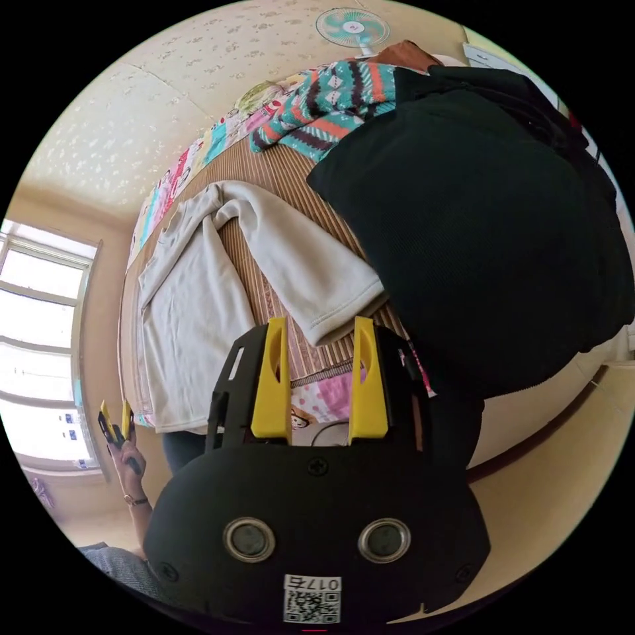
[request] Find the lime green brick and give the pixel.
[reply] I'd need a view that shows the lime green brick, and this one doesn't.
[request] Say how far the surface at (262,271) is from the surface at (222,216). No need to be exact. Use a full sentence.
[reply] The actual distance between the surface at (262,271) and the surface at (222,216) is close to 270 mm.
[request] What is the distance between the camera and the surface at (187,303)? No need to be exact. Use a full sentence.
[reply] From the lens, the surface at (187,303) is about 413 mm away.
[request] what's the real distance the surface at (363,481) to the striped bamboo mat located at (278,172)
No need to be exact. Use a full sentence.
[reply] Going straight from the surface at (363,481) to the striped bamboo mat located at (278,172) covers 555 mm.
